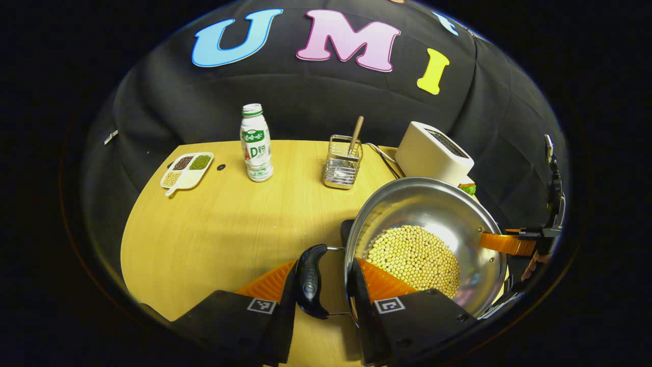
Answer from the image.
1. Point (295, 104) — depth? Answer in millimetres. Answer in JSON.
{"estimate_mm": 521}
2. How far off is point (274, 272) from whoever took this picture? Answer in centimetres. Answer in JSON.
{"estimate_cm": 11.2}
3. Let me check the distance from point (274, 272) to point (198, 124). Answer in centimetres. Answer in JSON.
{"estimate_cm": 66.8}
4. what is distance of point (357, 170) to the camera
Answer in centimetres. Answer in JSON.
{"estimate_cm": 36.5}
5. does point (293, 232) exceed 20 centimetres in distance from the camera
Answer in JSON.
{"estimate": true}
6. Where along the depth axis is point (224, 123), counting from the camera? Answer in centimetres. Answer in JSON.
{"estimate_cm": 49.8}
